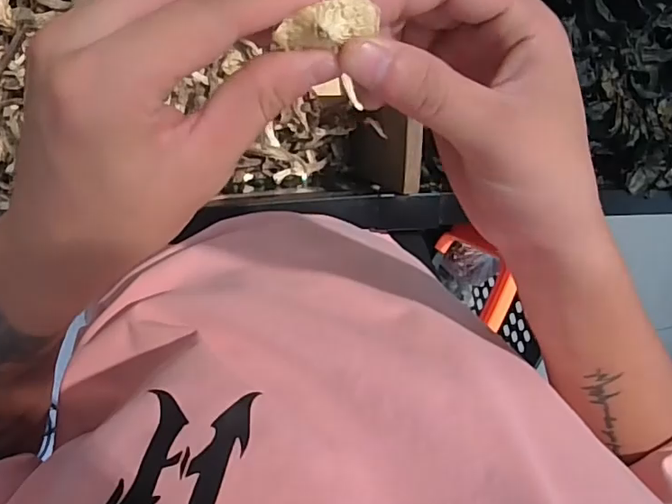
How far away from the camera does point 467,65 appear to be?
0.636ft

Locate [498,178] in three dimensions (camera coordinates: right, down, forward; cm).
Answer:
(5.4, -2.4, 17.6)

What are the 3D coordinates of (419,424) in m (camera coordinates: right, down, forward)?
(0.037, 0.071, 0.225)

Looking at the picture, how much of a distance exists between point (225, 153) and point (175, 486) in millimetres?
120

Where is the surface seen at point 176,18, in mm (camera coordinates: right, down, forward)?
(-38, -61, 130)

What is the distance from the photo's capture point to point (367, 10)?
0.16 metres

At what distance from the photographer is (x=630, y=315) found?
23.9 centimetres

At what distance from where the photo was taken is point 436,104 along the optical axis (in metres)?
0.17

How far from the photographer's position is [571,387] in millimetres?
285

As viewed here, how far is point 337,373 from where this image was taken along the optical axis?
25.3 centimetres

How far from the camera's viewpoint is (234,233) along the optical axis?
37.1 centimetres

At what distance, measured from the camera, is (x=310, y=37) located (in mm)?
156

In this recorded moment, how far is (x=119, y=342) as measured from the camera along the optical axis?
31.2 centimetres
